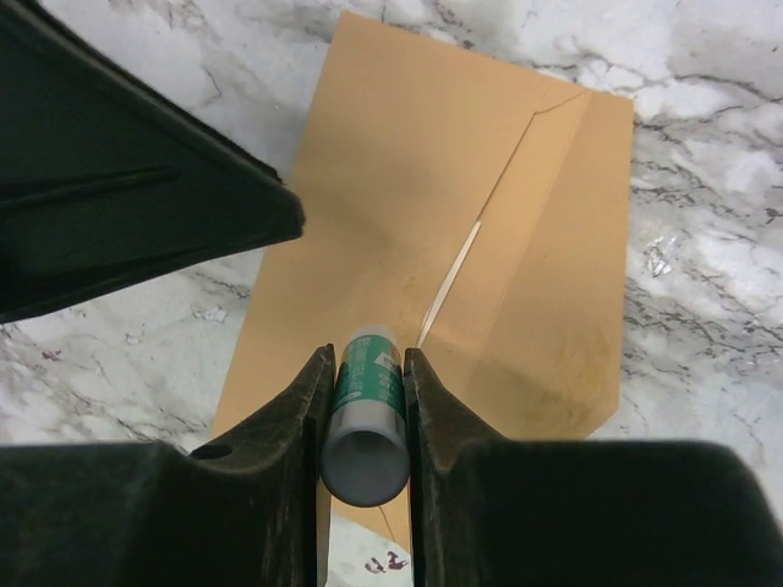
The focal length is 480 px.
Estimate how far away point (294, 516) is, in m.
0.08
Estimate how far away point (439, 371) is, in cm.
21.6
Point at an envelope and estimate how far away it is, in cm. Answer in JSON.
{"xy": [405, 171], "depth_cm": 20.9}
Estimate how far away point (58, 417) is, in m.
0.28
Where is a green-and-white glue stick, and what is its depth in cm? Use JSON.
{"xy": [367, 398], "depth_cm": 11.2}
